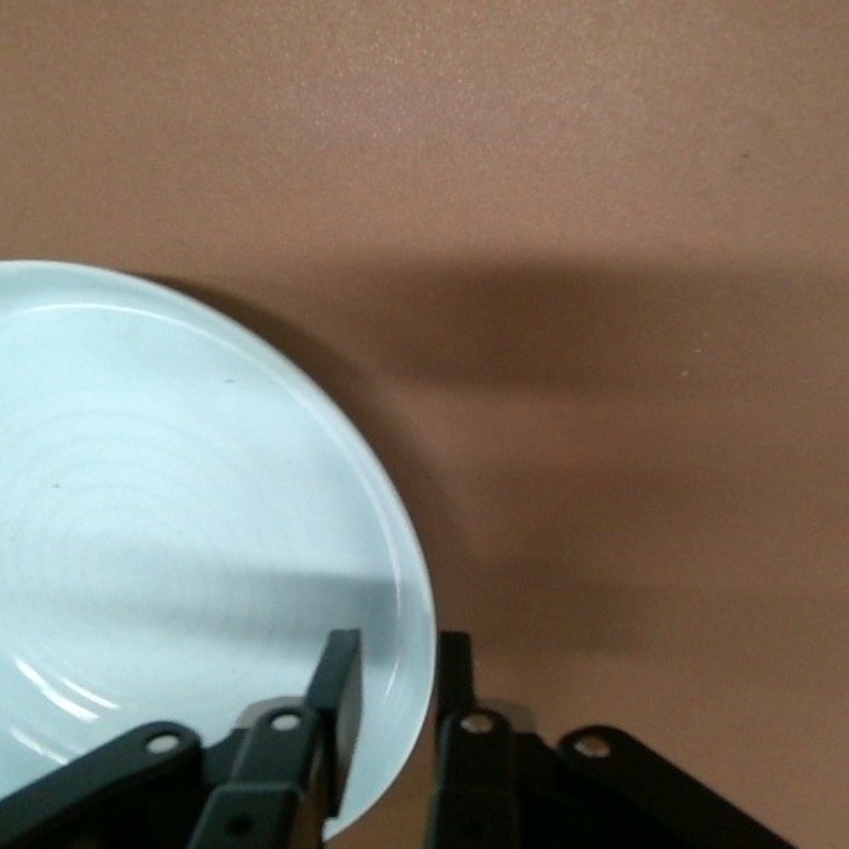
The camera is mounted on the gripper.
Wrist camera view: which way, up or down, to aim the gripper at the plate located at column 108, row 533?
[1] up
[2] down
=> 1
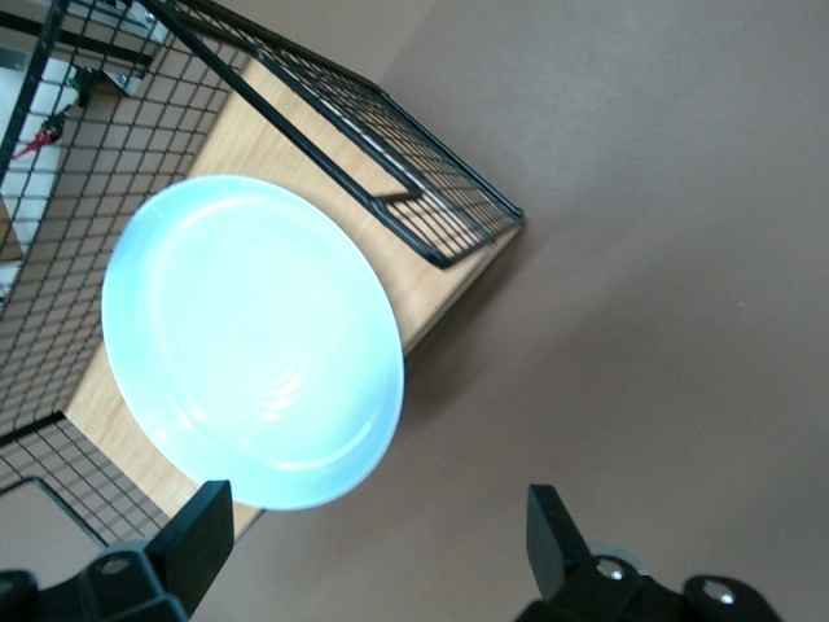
Wrist camera view: which way, up or down, to aim the gripper at the plate located at column 253, row 341?
[1] up
[2] down
=> 1
